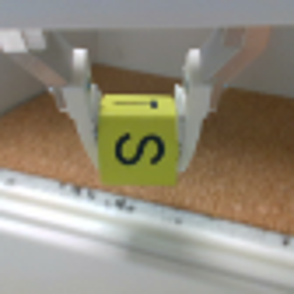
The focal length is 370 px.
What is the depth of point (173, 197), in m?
0.238
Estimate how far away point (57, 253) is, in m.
0.204
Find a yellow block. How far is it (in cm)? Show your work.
Position in the image: (138, 145)
Edge pixels: (99, 140), (176, 140)
Size in the image = 176 − 99 = 77 px
Real size ≈ 3.5 cm
Depth = focal length × real size / size in the image = 370 × 3.5 / 77 = 16.8 cm
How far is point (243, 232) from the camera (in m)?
0.226
